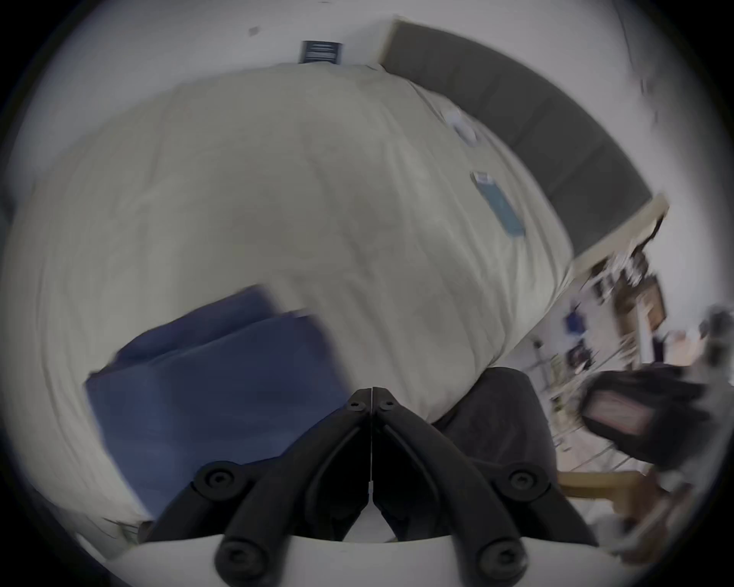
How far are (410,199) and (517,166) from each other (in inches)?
16.81

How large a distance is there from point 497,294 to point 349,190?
24.7 centimetres

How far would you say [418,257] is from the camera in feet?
0.80

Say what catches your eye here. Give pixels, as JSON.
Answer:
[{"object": "shirt", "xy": [213, 398]}]

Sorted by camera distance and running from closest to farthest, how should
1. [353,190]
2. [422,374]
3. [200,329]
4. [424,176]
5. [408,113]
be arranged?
[200,329] → [422,374] → [353,190] → [424,176] → [408,113]

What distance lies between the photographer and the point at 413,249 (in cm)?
24.4

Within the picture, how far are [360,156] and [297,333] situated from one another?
0.25 m

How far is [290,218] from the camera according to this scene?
0.20 metres

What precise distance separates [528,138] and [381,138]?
0.41 m

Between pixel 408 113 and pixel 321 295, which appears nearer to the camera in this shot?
pixel 321 295

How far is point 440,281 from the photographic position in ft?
0.80

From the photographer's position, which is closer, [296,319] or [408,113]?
[296,319]

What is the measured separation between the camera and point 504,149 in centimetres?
42.8

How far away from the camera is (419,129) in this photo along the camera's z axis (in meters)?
0.37

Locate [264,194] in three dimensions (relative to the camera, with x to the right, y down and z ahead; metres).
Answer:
(-0.109, -0.106, 0.198)

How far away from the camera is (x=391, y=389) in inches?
7.23

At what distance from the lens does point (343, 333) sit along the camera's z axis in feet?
0.60

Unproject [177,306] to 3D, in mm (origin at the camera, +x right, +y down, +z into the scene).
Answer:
(-157, 10, 135)
